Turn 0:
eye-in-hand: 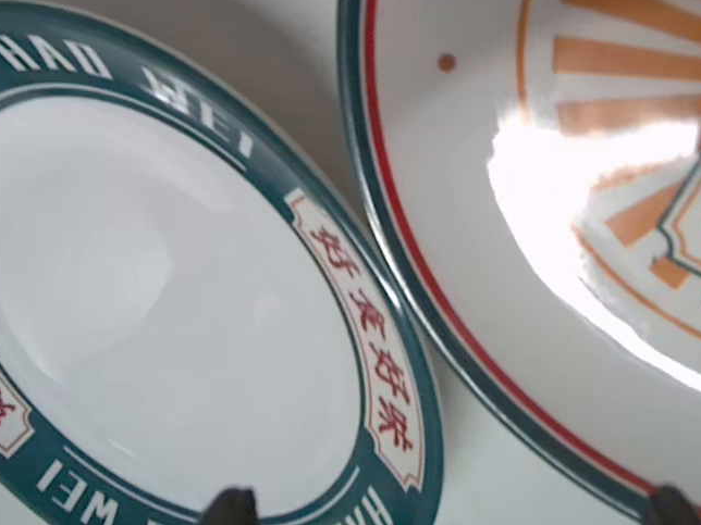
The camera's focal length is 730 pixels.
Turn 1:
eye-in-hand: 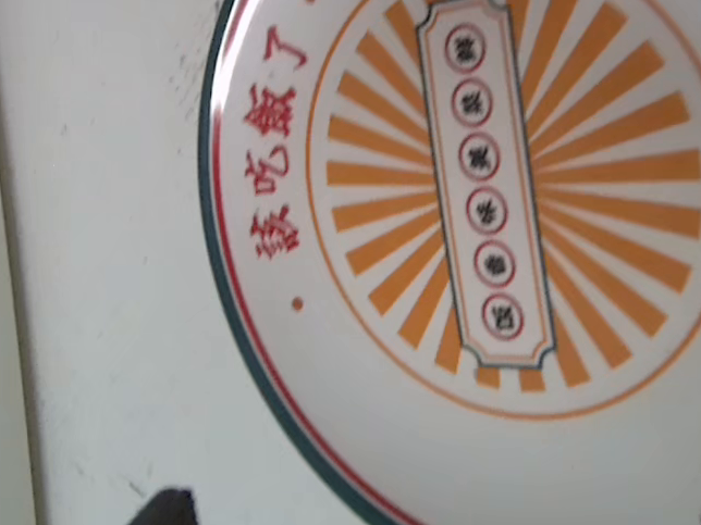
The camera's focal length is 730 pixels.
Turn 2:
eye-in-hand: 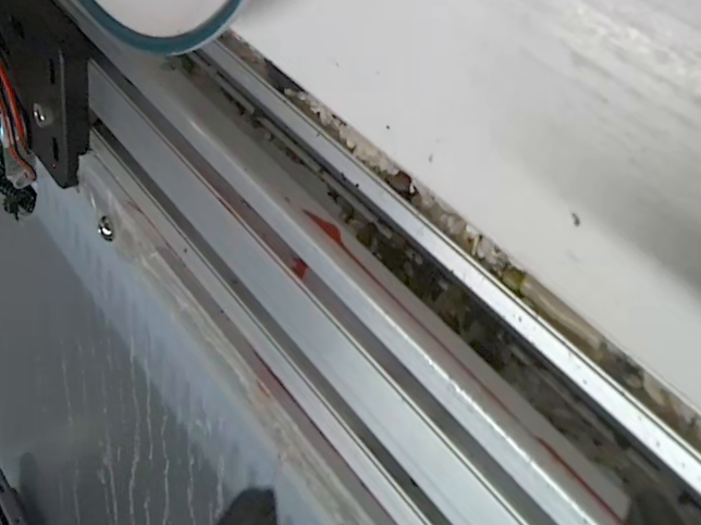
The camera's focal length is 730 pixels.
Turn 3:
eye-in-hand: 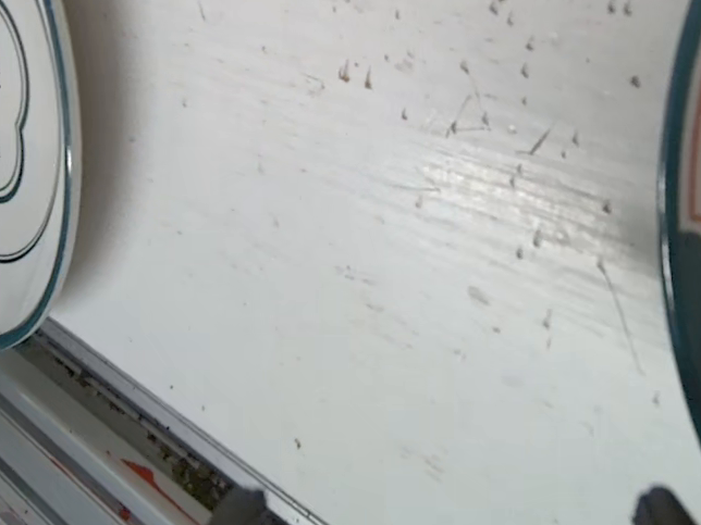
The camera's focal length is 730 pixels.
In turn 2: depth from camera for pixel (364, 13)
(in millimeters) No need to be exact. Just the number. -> 159
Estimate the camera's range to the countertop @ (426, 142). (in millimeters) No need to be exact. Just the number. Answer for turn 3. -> 147
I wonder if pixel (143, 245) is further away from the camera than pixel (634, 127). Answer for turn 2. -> yep
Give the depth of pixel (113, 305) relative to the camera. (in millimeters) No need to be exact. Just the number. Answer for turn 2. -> 346
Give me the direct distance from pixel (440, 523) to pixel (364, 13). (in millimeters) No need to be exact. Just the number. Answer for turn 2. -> 124
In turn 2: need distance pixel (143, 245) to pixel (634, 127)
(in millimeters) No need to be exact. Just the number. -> 217
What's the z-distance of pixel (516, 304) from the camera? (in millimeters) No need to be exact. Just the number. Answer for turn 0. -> 154
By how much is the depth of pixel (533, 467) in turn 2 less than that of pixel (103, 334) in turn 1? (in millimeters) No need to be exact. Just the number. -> 115
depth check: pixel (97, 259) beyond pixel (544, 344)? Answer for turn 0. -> yep
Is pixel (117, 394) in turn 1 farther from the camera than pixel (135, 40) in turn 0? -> yep
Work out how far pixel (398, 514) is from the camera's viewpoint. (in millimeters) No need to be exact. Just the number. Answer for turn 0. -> 197
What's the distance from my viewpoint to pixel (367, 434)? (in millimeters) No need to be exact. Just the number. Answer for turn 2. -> 221
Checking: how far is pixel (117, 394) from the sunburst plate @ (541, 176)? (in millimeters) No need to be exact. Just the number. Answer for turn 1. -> 178
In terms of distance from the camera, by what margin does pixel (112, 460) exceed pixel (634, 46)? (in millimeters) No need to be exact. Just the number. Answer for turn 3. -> 166
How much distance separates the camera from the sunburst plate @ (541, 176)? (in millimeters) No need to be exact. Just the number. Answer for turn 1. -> 172
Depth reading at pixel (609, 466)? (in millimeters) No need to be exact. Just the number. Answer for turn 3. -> 141
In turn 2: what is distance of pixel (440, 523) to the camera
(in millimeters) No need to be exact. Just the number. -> 204
